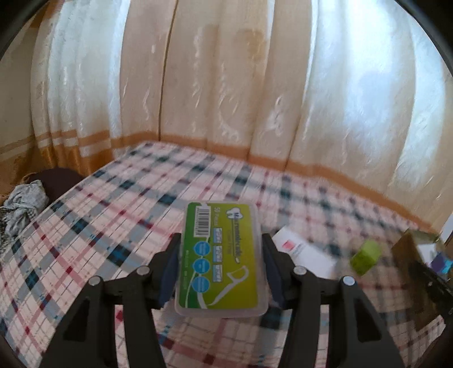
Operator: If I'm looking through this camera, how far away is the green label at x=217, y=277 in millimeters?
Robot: about 87 mm
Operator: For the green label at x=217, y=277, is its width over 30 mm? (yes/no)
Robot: yes
